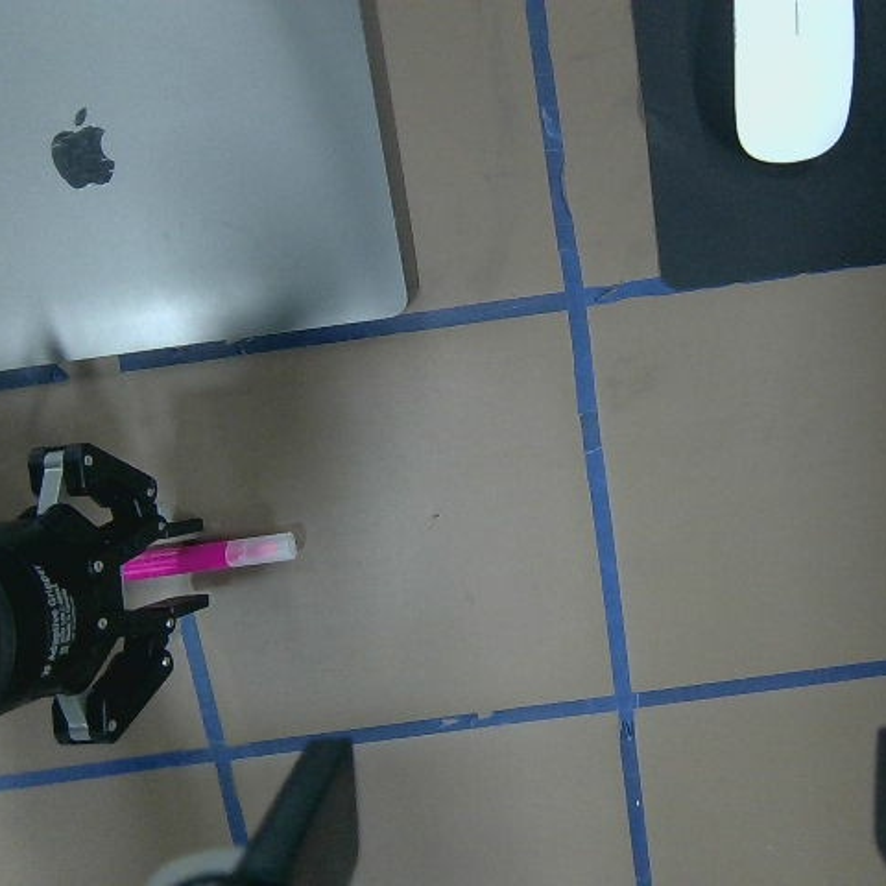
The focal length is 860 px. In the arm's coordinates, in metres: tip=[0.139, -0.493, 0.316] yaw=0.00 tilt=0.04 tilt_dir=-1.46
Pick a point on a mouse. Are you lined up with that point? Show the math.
Mouse: at (794, 45)
Spot straight below the gripper: (566, 461)
Offset right in the image ~ 0.112 m
Offset up in the image ~ 0.204 m
Image right, in the arm's axes = (cos(yaw), sin(yaw)) = (cos(0.00), sin(0.00)) = (1.000, 0.000)
Image up, in the arm's axes = (-sin(yaw), cos(yaw)) = (0.000, 1.000)
Move = offset right * image right + offset up * image up = 0.112 * (1.000, 0.000) + 0.204 * (0.000, 1.000) = (0.112, 0.204) m
Goal = tip + move = (0.139, -0.493) + (0.112, 0.204) = (0.251, -0.289) m
Distance to move = sqrt(0.112**2 + 0.204**2) = 0.233 m
Lined up (within 0.02 m)? 0.233 >= 0.02, so no
